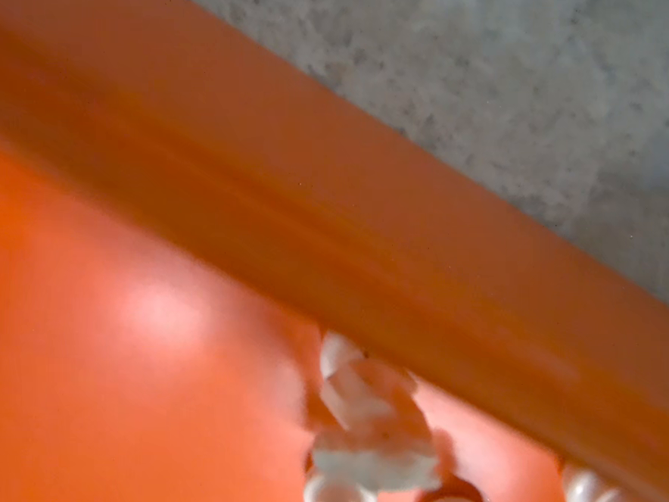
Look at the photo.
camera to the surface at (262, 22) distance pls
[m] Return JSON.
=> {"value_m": 0.081}
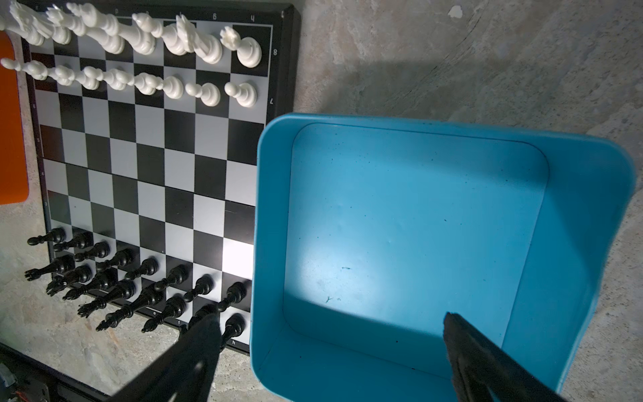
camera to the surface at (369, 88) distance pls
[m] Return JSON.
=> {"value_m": 0.169}
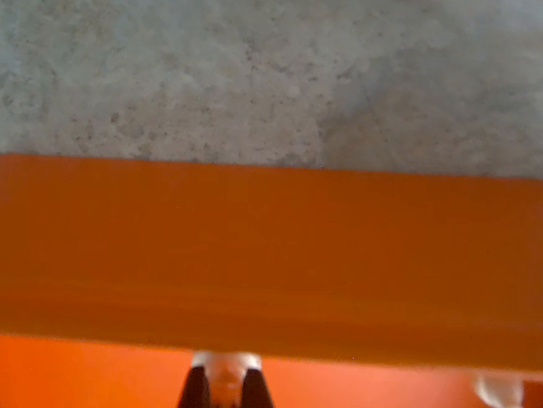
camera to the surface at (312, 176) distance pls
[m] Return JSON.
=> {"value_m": 0.112}
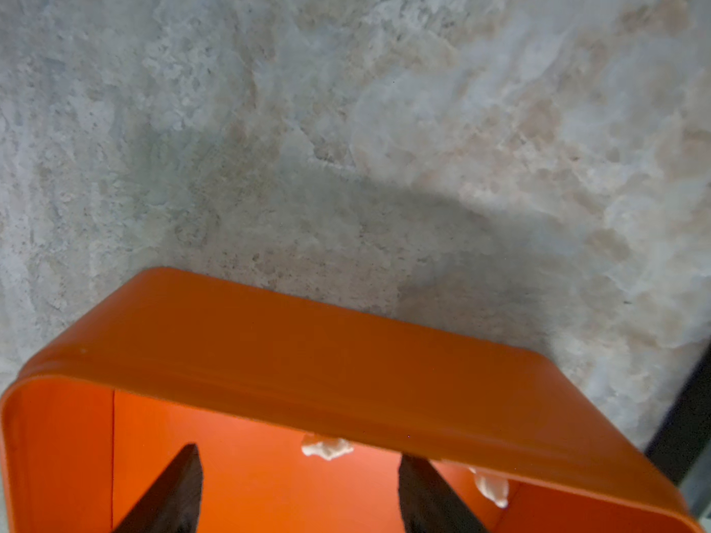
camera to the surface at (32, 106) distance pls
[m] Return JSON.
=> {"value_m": 0.100}
